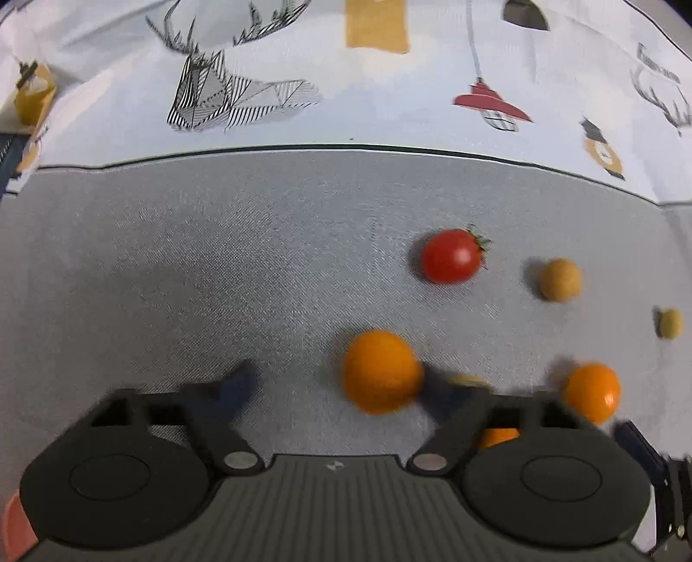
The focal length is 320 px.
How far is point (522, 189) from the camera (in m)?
0.20
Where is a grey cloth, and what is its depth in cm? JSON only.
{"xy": [155, 276], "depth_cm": 16.8}
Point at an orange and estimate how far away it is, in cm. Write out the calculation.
Location: (383, 371)
Edges: (357, 336), (400, 406)
Size in pixels = sqrt((400 - 357)^2 + (406 - 336)^2) = 82 px
Physical size: about 3.8 cm
Depth = focal length * physical size / size in pixels = 320 * 3.8 / 82 = 14.8 cm
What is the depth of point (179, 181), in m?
0.19
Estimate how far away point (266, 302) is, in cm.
16.6
